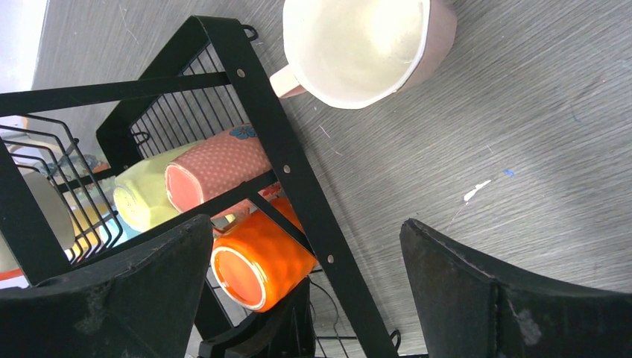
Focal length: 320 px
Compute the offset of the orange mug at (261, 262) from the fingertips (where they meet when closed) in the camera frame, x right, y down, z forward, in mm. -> (-41, 52, 133)
